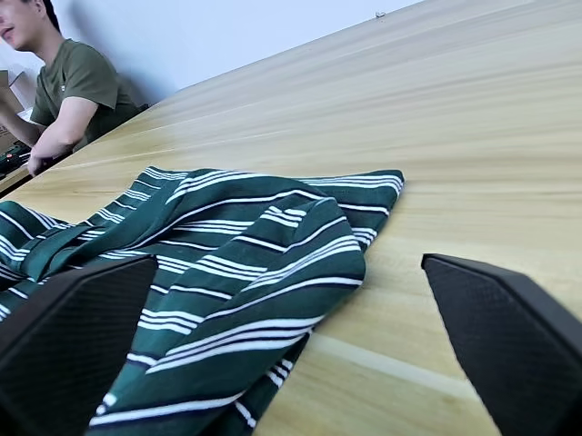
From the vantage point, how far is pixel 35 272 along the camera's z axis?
236 millimetres

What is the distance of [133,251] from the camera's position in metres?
0.223

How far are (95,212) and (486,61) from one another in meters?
0.433

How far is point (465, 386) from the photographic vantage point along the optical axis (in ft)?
0.282

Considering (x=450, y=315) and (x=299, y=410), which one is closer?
(x=450, y=315)

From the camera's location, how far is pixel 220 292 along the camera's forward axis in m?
0.153

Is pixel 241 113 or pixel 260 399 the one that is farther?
pixel 241 113

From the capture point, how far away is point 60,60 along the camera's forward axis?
0.869m

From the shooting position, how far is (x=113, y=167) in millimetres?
459

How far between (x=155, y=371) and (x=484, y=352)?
119 millimetres

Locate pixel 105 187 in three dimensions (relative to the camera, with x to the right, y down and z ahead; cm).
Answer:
(-26.3, -6.8, 39.0)

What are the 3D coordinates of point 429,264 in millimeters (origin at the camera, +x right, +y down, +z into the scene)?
(43, 9, 87)

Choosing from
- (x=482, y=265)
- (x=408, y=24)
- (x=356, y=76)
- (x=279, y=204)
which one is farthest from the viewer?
(x=408, y=24)

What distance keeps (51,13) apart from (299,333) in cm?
133.6

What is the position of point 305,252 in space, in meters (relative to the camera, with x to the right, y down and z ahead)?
(0.007, 0.009, 0.146)

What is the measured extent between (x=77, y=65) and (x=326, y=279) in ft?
3.691

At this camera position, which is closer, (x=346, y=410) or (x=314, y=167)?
(x=346, y=410)

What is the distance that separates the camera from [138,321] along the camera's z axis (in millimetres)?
82

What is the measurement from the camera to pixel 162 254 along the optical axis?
0.205 metres

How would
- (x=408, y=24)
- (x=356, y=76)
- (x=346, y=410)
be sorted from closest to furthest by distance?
1. (x=346, y=410)
2. (x=356, y=76)
3. (x=408, y=24)

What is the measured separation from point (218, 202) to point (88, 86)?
969 mm

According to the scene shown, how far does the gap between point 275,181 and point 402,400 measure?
6.05 inches

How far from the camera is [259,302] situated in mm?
128
